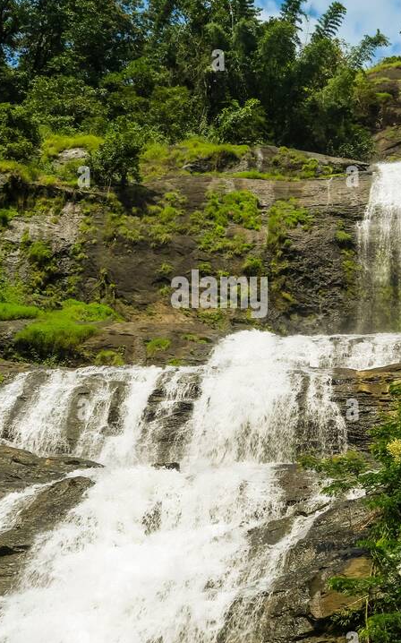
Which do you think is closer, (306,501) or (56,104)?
(306,501)

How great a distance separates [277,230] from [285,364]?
10799mm

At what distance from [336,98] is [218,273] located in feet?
58.5

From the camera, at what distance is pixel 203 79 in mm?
42129

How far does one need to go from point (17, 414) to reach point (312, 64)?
97.4 feet

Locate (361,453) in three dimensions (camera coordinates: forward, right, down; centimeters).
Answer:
(1502, 331, 272)

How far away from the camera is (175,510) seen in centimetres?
1337

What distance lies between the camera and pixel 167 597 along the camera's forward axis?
10278mm

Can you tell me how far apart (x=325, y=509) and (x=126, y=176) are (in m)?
22.5

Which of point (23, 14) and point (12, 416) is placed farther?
point (23, 14)

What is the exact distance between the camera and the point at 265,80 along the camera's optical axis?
40.6 meters

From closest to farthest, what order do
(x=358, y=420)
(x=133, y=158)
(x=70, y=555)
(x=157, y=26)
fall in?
(x=70, y=555) → (x=358, y=420) → (x=133, y=158) → (x=157, y=26)

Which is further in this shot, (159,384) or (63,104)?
(63,104)

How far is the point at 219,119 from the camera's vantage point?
39516 millimetres

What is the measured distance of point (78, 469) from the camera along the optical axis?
15.1 meters

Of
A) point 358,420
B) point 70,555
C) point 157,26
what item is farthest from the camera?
point 157,26

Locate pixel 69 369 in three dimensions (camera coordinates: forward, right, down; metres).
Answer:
(20.19, -3.57, 1.31)

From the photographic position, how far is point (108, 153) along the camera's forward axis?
3072 cm

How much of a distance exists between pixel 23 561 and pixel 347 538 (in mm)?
5153

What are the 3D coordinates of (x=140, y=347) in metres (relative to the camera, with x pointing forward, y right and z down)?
(21.87, -1.78, 0.76)

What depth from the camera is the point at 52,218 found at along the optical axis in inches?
1158

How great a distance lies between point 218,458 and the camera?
16.5m

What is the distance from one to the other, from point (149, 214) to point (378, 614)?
957 inches
